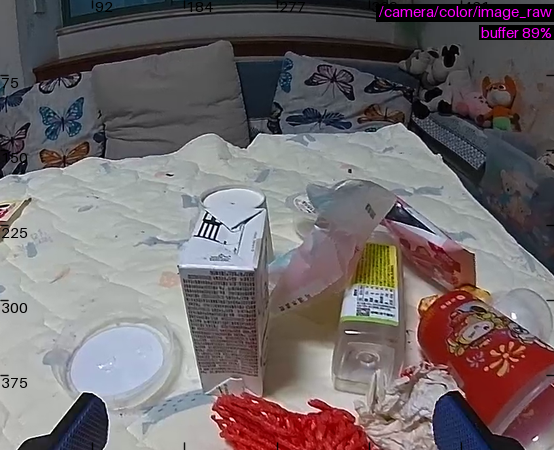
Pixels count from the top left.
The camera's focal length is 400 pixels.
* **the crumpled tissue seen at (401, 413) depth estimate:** 7.8 inches
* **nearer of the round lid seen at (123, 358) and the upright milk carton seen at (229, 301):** The upright milk carton
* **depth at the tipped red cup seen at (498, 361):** 7.5 inches
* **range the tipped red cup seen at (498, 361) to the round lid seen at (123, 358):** 10.0 inches
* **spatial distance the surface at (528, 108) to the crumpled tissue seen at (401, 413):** 59.8 inches
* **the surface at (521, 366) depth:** 7.0 inches
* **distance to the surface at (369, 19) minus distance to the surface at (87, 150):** 28.5 inches
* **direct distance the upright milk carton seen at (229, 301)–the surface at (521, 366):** 6.4 inches
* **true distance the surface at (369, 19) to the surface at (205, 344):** 99.2 inches
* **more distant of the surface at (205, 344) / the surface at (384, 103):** The surface at (384, 103)
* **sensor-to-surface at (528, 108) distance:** 50.7 inches
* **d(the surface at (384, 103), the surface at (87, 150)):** 49.3 inches
